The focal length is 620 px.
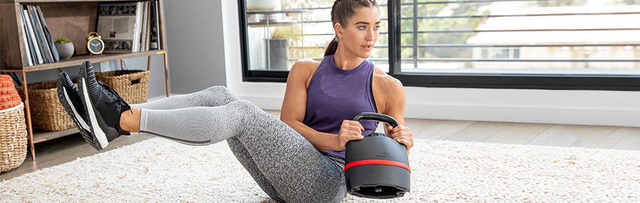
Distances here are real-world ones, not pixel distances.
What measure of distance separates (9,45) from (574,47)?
2.84m

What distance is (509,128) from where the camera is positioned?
3131 mm

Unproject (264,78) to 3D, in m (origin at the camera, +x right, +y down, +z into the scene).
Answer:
(-0.35, -0.15, 3.93)

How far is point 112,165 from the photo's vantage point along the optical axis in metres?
2.50

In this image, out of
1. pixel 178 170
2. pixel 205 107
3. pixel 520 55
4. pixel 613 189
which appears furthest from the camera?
pixel 520 55

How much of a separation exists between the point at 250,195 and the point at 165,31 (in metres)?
2.33

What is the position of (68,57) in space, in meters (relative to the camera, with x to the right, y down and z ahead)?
(-1.21, -0.21, 2.97)

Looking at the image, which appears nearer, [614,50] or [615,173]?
[615,173]

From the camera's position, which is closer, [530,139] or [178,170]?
[178,170]

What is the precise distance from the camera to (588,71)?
335 centimetres

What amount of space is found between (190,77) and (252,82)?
0.42 metres

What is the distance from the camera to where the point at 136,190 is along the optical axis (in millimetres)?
2131

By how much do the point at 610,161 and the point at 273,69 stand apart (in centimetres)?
218

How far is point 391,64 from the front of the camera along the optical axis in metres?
3.58

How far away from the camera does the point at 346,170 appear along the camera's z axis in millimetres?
1453

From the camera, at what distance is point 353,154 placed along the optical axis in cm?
145

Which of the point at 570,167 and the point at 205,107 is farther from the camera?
the point at 570,167

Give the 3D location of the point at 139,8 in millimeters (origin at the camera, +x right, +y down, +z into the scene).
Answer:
(-974, -499, 3328)

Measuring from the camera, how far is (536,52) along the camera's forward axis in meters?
3.52

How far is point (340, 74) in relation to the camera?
5.61ft

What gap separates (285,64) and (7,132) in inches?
73.4

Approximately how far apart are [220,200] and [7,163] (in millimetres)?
1019

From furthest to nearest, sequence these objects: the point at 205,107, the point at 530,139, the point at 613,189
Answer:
1. the point at 530,139
2. the point at 613,189
3. the point at 205,107
